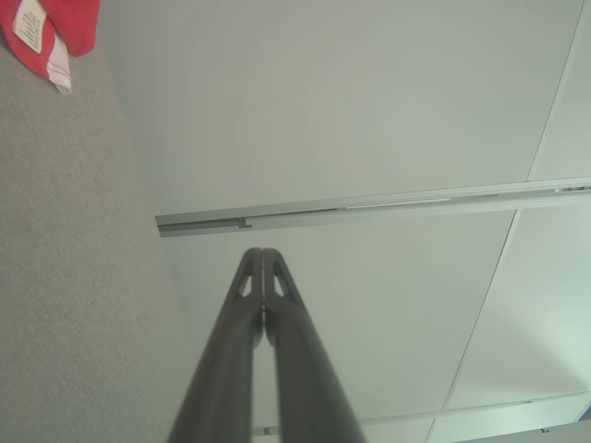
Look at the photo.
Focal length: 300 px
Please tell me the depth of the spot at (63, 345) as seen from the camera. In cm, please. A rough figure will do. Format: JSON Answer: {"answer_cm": 20}
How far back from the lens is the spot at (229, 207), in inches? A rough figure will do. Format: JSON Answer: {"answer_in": 24}
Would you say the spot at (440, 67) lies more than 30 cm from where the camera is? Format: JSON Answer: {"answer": true}
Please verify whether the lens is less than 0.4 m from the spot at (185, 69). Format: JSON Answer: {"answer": false}
